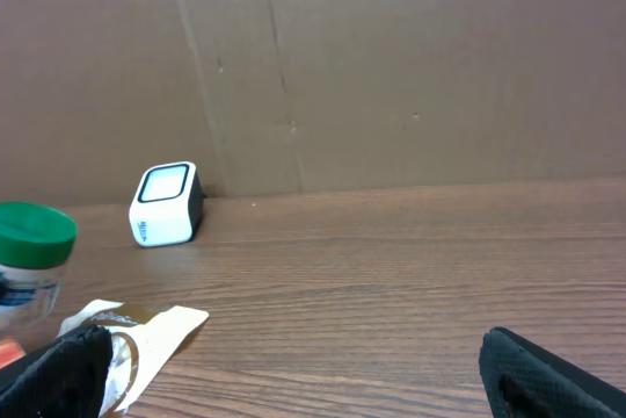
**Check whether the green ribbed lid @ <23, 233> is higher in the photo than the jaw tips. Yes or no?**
Yes.

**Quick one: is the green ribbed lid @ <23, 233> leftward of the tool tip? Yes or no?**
yes

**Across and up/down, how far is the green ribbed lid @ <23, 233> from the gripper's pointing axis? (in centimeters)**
It's 21.1cm to the left and 6.3cm down.

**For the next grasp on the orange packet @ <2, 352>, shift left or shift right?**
The answer is left.

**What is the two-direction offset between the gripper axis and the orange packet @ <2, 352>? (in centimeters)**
It's 28.8cm to the left and 20.3cm down in the gripper's frame.

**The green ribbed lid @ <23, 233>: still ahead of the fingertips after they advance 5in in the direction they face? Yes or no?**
yes

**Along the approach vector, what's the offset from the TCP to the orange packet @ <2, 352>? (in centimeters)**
19.3cm more.

